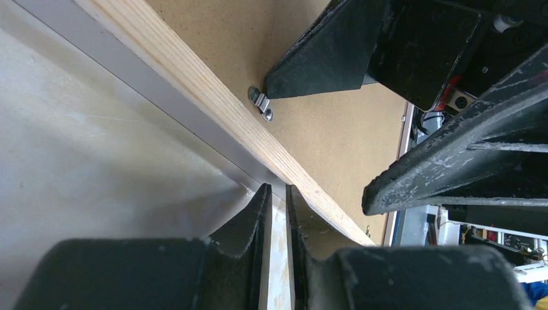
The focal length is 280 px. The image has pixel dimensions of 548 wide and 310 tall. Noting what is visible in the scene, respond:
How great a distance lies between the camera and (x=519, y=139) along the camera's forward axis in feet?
0.290

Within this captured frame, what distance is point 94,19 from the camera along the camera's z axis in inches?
2.74

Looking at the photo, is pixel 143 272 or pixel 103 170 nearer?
pixel 143 272

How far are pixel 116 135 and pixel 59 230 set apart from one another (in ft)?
0.107

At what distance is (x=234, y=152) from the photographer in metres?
0.124

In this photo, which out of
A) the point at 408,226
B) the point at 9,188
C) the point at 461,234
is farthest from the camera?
the point at 461,234

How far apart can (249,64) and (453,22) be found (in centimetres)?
9.6

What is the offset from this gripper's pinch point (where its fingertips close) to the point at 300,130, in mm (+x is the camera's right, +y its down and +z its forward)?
(14, -35, 27)

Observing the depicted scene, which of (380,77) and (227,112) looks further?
(380,77)

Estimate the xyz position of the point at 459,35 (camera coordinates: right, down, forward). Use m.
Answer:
(0.083, -0.054, 0.126)

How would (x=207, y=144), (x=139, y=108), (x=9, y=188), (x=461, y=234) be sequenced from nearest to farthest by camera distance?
(x=9, y=188), (x=139, y=108), (x=207, y=144), (x=461, y=234)

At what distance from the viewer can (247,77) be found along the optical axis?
128 mm

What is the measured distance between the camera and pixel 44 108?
0.076m

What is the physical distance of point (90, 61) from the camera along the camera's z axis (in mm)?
84

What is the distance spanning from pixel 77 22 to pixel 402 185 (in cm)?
10.1

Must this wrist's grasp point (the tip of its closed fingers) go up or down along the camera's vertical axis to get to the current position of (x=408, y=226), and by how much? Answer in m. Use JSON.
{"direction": "down", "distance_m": 0.135}

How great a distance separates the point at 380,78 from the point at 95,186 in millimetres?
153

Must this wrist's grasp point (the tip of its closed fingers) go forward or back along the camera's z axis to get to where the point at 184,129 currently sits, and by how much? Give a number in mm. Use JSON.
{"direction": "back", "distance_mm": 34}

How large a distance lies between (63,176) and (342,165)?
20.1cm

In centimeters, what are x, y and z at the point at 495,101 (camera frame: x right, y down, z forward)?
(6.0, -1.5, 7.7)

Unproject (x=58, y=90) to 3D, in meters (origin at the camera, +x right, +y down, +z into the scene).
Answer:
(-0.062, -0.018, 0.078)

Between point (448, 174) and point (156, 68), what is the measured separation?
0.098m

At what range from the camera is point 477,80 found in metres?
0.138

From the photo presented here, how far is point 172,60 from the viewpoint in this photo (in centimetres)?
8.5

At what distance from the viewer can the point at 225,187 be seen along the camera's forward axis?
0.137 m

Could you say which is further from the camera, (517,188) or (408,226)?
(408,226)

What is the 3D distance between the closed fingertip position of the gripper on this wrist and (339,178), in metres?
0.104
